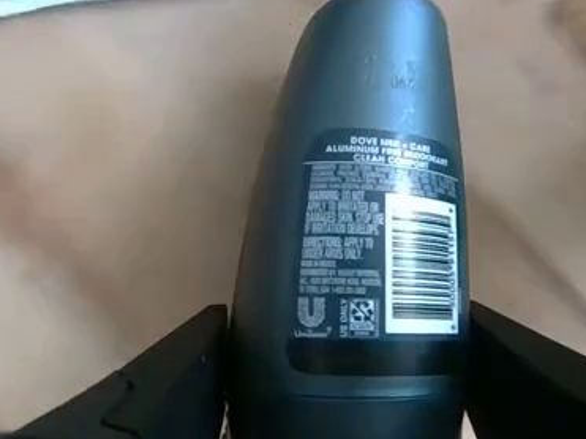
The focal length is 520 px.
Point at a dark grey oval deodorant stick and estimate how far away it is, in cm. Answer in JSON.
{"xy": [349, 303], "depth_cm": 8.2}
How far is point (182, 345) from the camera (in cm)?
8.3
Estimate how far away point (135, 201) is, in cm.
11.8
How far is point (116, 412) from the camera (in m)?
0.062
